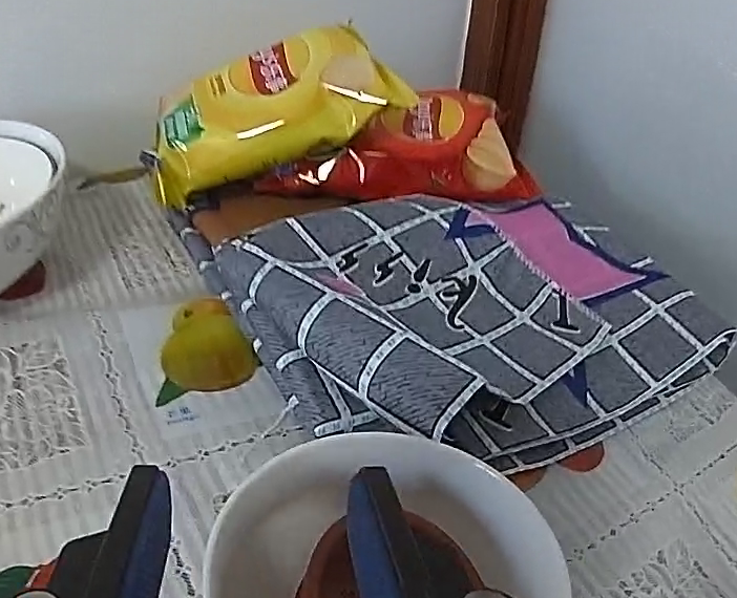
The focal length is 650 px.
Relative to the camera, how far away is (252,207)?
44.5 cm

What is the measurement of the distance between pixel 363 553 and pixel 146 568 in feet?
0.120

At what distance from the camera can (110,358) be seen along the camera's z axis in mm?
319

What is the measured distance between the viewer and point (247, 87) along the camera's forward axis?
1.405ft

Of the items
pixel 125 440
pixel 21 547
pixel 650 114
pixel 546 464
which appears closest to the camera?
pixel 21 547

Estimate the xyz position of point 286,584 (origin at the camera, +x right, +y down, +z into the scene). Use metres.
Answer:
(-0.026, 0.099, 0.207)

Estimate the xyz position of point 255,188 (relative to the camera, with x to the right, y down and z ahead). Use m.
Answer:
(-0.080, -0.080, 0.456)

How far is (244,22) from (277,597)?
1.495ft

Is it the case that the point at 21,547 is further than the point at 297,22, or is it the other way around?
the point at 297,22

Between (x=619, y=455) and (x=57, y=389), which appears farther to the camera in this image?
(x=619, y=455)

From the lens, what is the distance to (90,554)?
0.280ft

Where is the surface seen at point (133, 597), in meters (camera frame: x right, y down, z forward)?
(-0.033, 0.044, 0.082)

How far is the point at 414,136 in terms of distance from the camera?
0.456 metres

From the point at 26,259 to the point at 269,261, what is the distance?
0.137 meters

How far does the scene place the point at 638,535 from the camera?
28.3 cm

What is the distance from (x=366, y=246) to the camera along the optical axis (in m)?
0.365

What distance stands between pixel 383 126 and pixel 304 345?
0.229m

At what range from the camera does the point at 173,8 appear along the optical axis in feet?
1.515

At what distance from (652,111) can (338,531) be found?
0.483m

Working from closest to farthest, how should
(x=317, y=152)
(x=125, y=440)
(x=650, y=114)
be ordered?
1. (x=125, y=440)
2. (x=317, y=152)
3. (x=650, y=114)

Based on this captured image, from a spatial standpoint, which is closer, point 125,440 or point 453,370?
point 453,370

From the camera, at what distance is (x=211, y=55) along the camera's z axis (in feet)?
1.643

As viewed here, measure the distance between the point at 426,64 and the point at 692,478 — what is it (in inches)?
18.61
